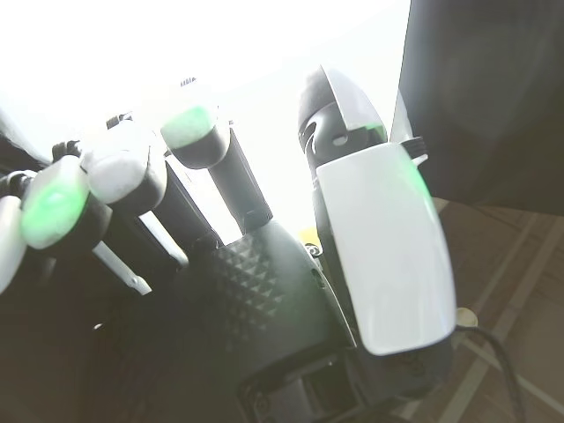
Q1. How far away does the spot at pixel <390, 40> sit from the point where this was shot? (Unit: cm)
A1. 45.9 centimeters, roughly.

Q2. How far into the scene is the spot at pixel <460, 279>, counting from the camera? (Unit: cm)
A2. Close to 223.2 centimeters.

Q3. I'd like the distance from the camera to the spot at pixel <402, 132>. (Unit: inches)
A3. 25.9 inches.

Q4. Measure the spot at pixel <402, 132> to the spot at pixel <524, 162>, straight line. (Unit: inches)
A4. They're about 15.8 inches apart.

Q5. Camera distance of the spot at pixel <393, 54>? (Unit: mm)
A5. It's about 480 millimeters away.

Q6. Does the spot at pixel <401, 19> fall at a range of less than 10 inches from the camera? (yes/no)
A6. No

